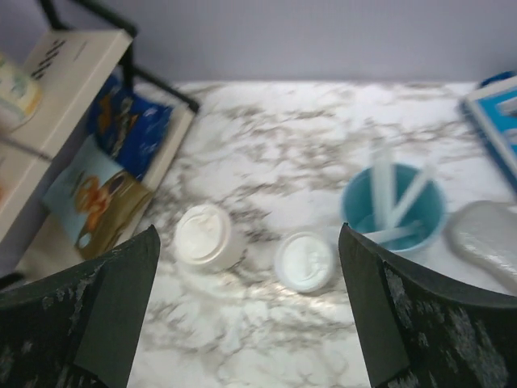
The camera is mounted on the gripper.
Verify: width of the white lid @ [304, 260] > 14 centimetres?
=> No.
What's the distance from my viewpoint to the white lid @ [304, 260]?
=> 47.8 centimetres.
